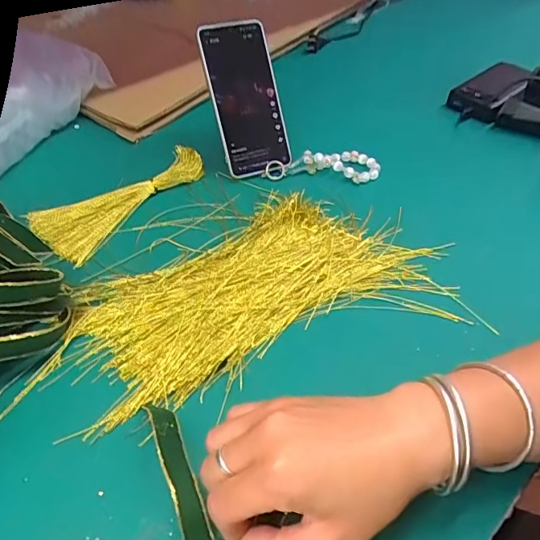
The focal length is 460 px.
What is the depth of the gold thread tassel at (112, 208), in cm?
49.2
